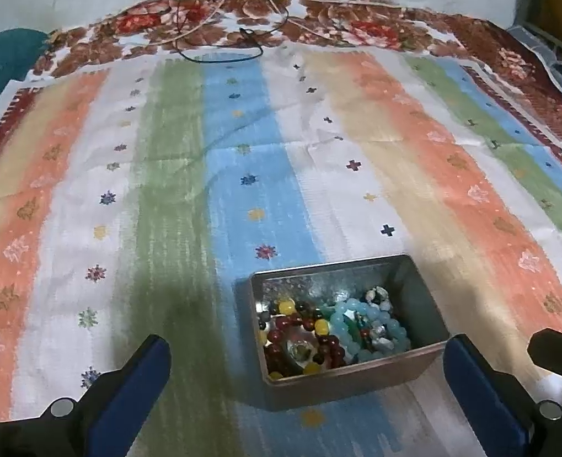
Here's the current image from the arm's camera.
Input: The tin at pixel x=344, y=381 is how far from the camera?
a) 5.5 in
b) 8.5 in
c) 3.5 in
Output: b
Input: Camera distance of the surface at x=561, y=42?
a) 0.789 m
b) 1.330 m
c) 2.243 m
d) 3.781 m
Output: a
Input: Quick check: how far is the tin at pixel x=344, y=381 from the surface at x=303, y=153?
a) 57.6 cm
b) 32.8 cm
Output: b
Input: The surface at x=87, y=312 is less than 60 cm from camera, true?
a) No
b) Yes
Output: b
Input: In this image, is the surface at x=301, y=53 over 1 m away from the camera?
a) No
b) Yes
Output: a
